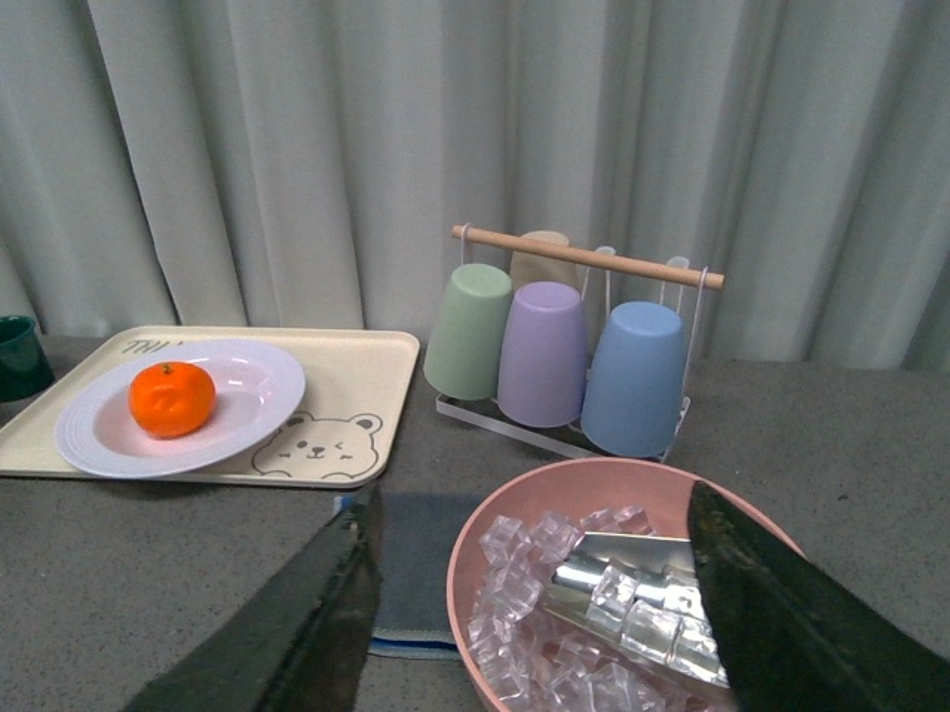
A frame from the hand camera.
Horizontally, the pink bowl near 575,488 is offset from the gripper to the right.
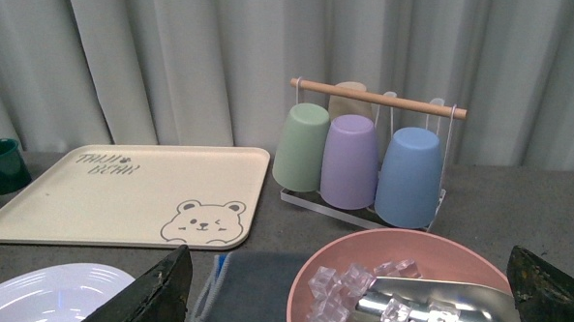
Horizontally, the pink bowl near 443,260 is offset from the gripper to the right.
